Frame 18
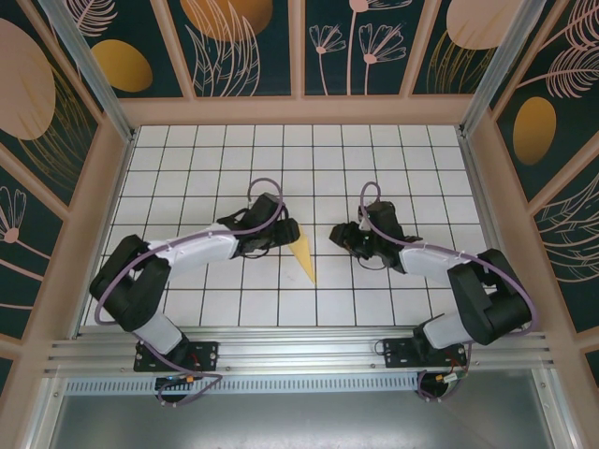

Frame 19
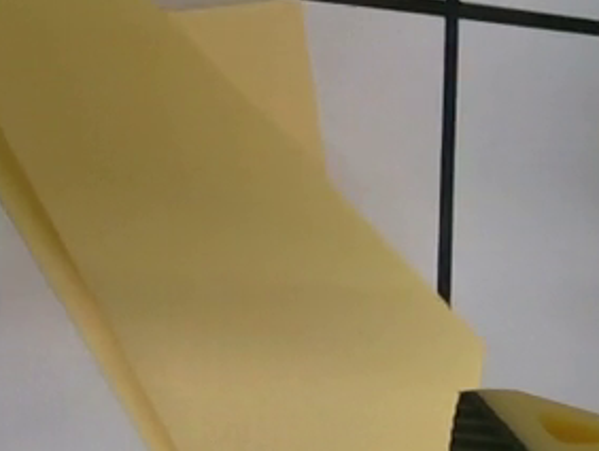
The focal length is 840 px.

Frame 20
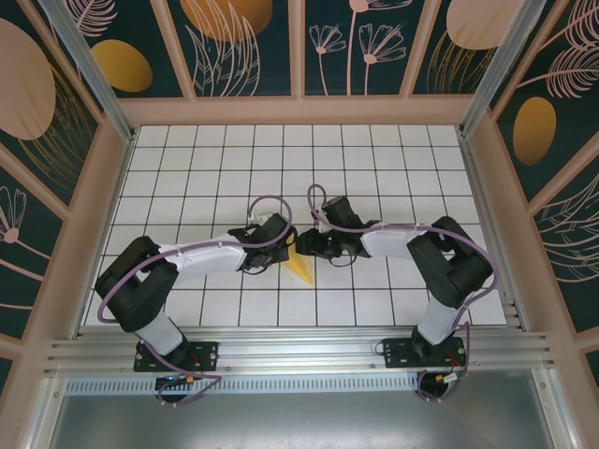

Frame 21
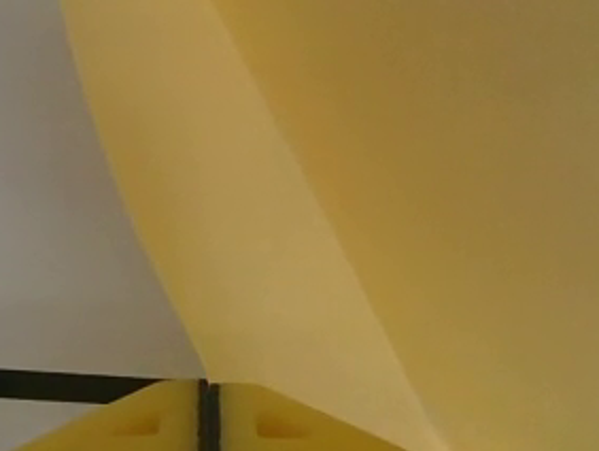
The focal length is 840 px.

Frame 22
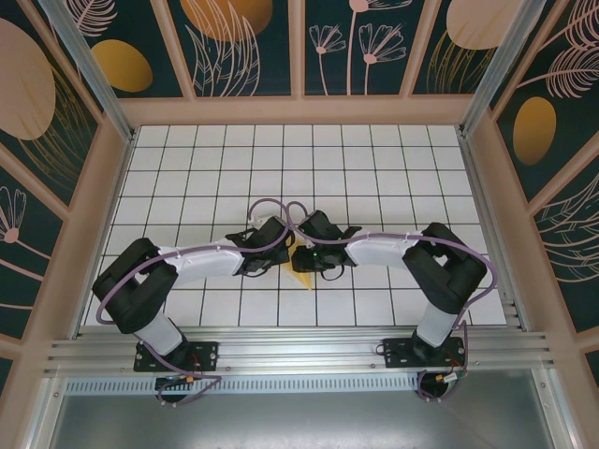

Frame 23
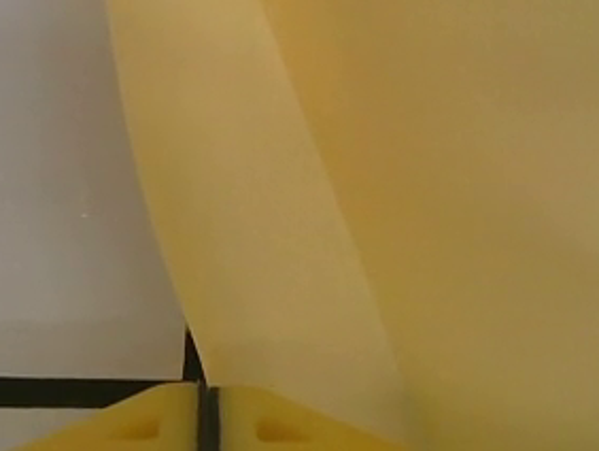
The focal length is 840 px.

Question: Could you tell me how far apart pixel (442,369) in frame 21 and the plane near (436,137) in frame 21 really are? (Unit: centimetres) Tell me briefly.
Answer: Just about 3.6 cm.

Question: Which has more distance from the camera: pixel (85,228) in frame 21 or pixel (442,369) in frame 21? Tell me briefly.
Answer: Pixel (442,369) in frame 21, I'd say.

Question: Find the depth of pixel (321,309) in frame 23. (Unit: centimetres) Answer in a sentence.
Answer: I'd estimate 12.4 cm.

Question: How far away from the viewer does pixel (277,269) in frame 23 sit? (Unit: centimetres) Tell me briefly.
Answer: 12.1 cm, roughly.

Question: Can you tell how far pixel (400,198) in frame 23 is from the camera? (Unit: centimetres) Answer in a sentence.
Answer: It's 12.8 cm away.

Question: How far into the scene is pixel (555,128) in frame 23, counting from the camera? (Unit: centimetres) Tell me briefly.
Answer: Somewhere near 13.4 cm.

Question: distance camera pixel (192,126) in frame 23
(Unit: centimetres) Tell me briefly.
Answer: Depth: 11.4 cm.

